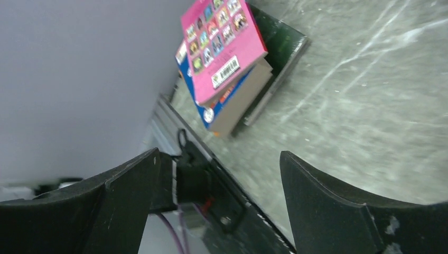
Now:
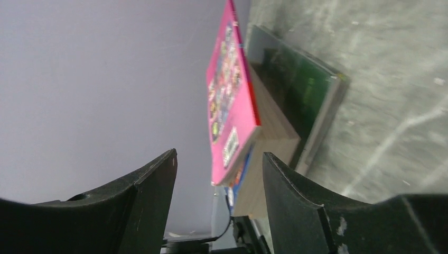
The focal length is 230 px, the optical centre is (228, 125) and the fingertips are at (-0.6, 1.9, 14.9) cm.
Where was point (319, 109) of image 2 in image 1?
[291, 55]
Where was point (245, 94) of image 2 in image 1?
[255, 33]
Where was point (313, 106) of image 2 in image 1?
[287, 53]
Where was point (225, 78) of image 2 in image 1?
[220, 22]
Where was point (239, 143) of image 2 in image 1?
[241, 66]
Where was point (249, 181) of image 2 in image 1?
[238, 100]
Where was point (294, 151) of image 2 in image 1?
[265, 83]
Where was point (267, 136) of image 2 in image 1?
[262, 64]
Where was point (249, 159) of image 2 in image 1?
[244, 80]
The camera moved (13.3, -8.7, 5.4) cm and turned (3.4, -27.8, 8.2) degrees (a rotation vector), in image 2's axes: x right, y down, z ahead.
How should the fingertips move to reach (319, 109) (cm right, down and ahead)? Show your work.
Same point in image 1: (291, 55)
Lens distortion: small
Without the rotation = (291, 55) rotated by (-3.4, 27.8, -8.2) degrees = (425, 31)
Parallax in x = 425 − 319 = 106 px
Pixels from centre = 425 − 228 = 197 px
Depth = (focal length × move right − pixels from centre × move ahead) / parallax = (230 × 13.3 − 197 × 5.4) / 106 = (3059 − 1063.8) / 106 = 1995.2 / 106 = 18.8 cm
Right of the camera = (x − centre x) × depth / focal length = (319 − 228) × 18.8 / 230 = 7.4 cm
Down from the camera = (y − centre y) × depth / focal length = (109 − 125) × 18.8 / 230 = -1.3 cm
Offset = (right, down, depth) − fingertips = (7.4, -1.3, 18.8) − (-0.6, 1.9, 14.9) = (8.0, -3.2, 3.9) cm
Between the fingers? no
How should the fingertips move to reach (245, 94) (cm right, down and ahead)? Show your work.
Same point in image 1: (255, 33)
Lens distortion: small
Without the rotation = (255, 33) rotated by (-3.4, 27.8, -8.2) degrees = (367, 21)
Parallax in x = 367 − 245 = 122 px
Pixels from centre = 367 − 228 = 139 px
Depth = (focal length × move right − pixels from centre × move ahead) / parallax = (230 × 13.3 − 139 × 5.4) / 122 = (3059 − 750.6) / 122 = 2308.4 / 122 = 18.9 cm
Right of the camera = (x − centre x) × depth / focal length = (245 − 228) × 18.9 / 230 = 1.4 cm
Down from the camera = (y − centre y) × depth / focal length = (94 − 125) × 18.9 / 230 = -2.5 cm
Offset = (right, down, depth) − fingertips = (1.4, -2.5, 18.9) − (-0.6, 1.9, 14.9) = (2.0, -4.4, 4.0) cm
Between the fingers? no
